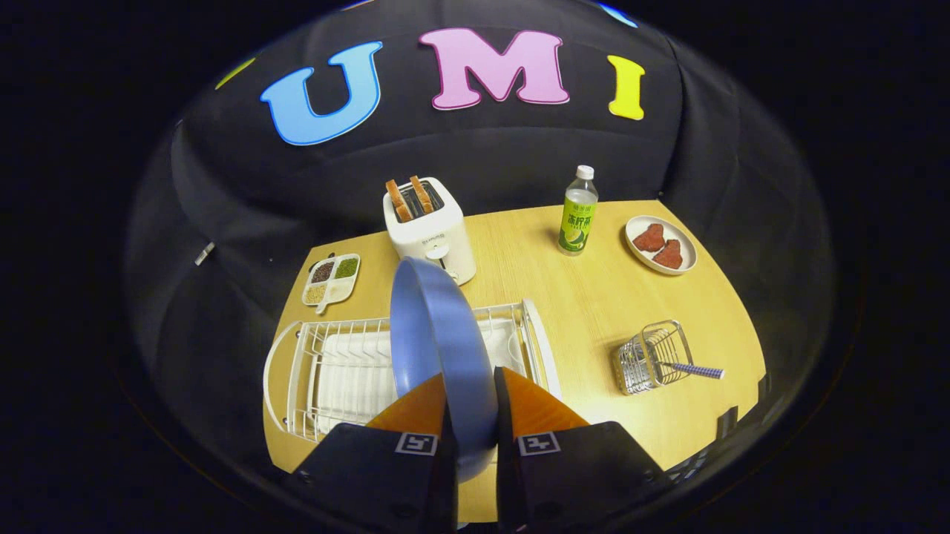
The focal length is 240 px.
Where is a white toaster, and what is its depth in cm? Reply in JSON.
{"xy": [430, 231], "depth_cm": 34.1}
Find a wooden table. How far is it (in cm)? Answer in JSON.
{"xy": [586, 311], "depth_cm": 39.8}
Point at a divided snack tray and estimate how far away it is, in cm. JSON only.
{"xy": [332, 278], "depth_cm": 47.9}
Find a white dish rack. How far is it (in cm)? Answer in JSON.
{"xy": [326, 370], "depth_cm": 33.5}
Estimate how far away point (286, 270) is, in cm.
66.0
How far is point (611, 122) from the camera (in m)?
0.482
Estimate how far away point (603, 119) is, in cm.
47.2
